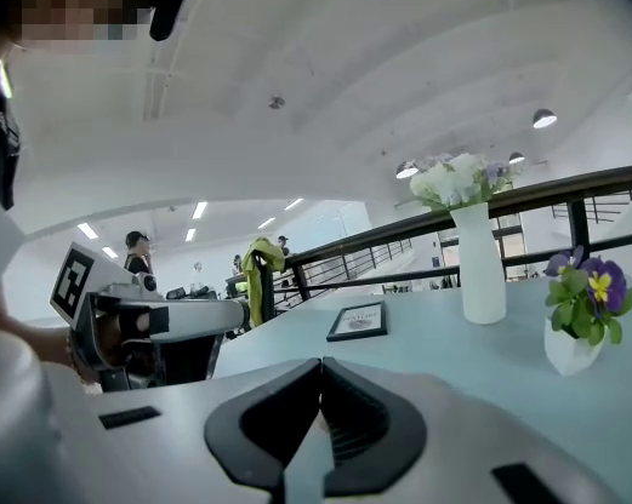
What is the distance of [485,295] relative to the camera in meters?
0.265

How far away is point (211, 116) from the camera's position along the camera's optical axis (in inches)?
85.24

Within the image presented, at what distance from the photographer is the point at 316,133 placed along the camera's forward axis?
343.1 cm

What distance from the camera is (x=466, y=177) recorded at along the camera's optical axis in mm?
233

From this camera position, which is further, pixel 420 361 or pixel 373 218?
pixel 373 218

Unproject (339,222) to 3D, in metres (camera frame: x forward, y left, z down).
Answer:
(5.464, -0.687, -0.900)

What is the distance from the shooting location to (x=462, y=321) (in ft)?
1.010

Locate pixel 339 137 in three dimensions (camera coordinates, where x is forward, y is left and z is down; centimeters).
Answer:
(357.9, -46.4, -244.3)

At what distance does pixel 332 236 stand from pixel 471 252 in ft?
16.912

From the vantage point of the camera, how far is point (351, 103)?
9.100 feet

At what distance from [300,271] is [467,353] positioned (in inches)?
41.96

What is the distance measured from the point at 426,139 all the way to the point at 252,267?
466.4 cm

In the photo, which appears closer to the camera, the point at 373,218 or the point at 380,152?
the point at 380,152

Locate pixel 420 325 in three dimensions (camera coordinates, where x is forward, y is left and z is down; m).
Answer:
(0.364, -0.240, 0.167)

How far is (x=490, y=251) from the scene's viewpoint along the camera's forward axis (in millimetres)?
261

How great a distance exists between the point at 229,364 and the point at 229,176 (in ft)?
9.124

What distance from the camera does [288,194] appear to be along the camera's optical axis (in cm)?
338.1

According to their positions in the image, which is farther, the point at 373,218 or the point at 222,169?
the point at 373,218

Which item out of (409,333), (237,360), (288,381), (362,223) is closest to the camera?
(288,381)

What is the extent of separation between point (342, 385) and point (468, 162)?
1.177ft

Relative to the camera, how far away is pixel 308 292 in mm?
1225

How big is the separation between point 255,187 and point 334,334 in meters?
2.965

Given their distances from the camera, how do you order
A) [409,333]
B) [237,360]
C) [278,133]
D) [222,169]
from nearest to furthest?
[409,333] < [237,360] < [222,169] < [278,133]
